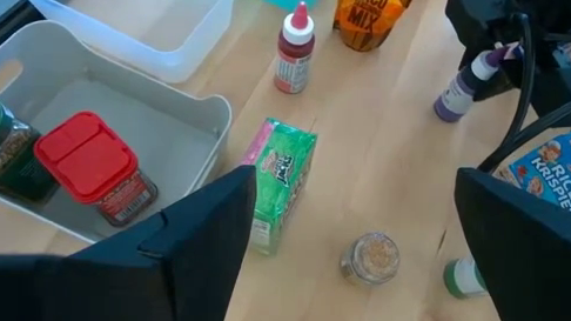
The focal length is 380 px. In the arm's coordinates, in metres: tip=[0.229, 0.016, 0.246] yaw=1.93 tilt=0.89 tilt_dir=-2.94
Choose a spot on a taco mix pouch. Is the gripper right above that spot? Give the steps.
Taco mix pouch: pixel (375, 1)
Spot straight below the gripper: (275, 286)
Error right in the image ≈ 0.083 m
Error up in the image ≈ 0.270 m
Image right, in the arm's axes = (cos(yaw), sin(yaw)) = (cos(1.93), sin(1.93)) = (-0.352, 0.936)
Image up, in the arm's axes = (-sin(yaw), cos(yaw)) = (-0.936, -0.352)
Move = error right × image right + error up × image up = 0.083 × (-0.352, 0.936) + 0.270 × (-0.936, -0.352) = (-0.282, -0.017) m
New position = tip + move = (0.229, 0.016) + (-0.282, -0.017) = (-0.053, -0.001) m
Length of the move = √((-0.282)² + (-0.017)²) = 0.283 m
Lined up (within 0.02 m)? 0.283 ≥ 0.02, so no
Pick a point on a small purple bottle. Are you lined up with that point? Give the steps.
Small purple bottle: pixel (454, 100)
Spot straight below the gripper: (275, 286)
Error right in the image ≈ 0.177 m
Error up in the image ≈ 0.180 m
Image right, in the arm's axes = (cos(yaw), sin(yaw)) = (cos(1.93), sin(1.93)) = (-0.352, 0.936)
Image up, in the arm's axes = (-sin(yaw), cos(yaw)) = (-0.936, -0.352)
Move = error right × image right + error up × image up = 0.177 × (-0.352, 0.936) + 0.180 × (-0.936, -0.352) = (-0.231, 0.102) m
New position = tip + move = (0.229, 0.016) + (-0.231, 0.102) = (-0.002, 0.118) m
Length of the move = √((-0.231)² + 0.102²) = 0.253 m
Lined up (within 0.02 m)? 0.253 ≥ 0.02, so no
